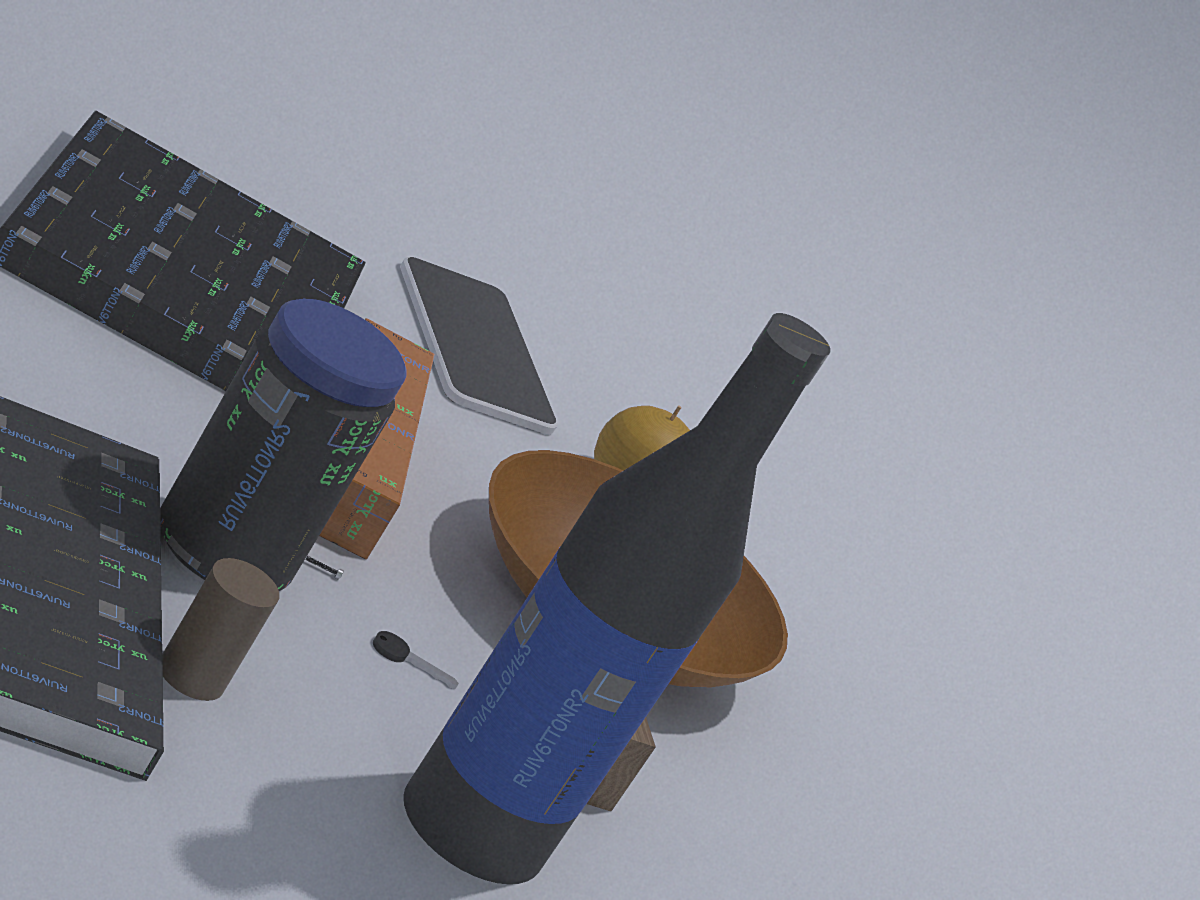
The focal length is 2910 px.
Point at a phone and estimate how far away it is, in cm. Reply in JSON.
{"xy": [477, 346], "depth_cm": 180.4}
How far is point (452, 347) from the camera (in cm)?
178.5
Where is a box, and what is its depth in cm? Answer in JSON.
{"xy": [166, 250], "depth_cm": 165.7}
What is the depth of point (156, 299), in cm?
160.3
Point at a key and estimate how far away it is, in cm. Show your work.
Position in the image: (402, 653)
Endpoints: (374, 638), (454, 678)
Size in pixels = sqrt((454 - 374)**2 + (678 - 638)**2) = 89 px
True size ~ 4.6 cm
Distance from the camera = focal length * true size / size in pixels = 2910 * 4.6 / 89 = 150.4 cm
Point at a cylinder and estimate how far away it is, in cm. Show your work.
Position in the image: (219, 629)
Endpoints: (180, 692), (255, 567)
Size in pixels = sqrt((255 - 180)**2 + (692 - 567)**2) = 146 px
True size ~ 6.8 cm
Distance from the camera = focal length * true size / size in pixels = 2910 * 6.8 / 146 = 135.5 cm
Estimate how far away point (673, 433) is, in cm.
172.8
